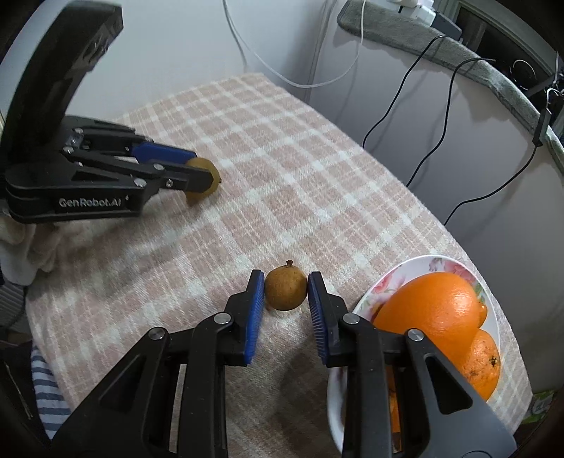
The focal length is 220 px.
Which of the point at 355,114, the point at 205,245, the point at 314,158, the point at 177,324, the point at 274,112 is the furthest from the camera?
the point at 355,114

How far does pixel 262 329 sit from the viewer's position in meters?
0.13

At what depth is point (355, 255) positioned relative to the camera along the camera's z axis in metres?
0.17

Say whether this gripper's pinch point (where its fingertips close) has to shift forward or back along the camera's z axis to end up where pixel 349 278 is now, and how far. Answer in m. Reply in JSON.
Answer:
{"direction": "forward", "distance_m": 0.029}

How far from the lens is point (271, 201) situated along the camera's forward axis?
0.19m

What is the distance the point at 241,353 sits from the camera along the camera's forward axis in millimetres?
65

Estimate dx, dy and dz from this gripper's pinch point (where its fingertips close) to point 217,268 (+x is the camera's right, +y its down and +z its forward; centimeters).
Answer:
(-4.9, -0.3, 2.1)

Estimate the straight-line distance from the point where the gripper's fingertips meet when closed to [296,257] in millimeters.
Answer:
36

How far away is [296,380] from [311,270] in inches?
3.23

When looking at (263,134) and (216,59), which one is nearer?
(263,134)

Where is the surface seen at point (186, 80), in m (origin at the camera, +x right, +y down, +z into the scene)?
(-0.163, -0.239, 0.280)

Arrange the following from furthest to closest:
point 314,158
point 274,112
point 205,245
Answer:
point 274,112 > point 314,158 > point 205,245

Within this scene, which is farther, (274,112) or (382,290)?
(274,112)

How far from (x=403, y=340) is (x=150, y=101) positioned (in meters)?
0.41

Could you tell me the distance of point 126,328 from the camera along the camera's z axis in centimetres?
11.1

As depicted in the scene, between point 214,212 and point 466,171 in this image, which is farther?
point 466,171

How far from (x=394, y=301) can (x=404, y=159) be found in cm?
36.9

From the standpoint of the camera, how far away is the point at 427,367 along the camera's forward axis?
0.167ft

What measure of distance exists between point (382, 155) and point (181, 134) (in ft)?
1.27

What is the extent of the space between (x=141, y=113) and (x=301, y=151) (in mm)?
245

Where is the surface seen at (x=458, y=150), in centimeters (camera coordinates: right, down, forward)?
(30.2, -12.4, 27.0)

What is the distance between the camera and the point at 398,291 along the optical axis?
0.11m

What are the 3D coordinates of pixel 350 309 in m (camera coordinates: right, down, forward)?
(0.050, 0.064, 0.146)

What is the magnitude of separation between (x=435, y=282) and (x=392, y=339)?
0.05m

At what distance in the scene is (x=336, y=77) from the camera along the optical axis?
39.5 centimetres

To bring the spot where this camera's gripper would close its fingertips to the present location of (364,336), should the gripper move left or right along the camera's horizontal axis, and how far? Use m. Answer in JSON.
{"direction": "right", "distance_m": 0.028}

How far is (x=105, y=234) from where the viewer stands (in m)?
0.14
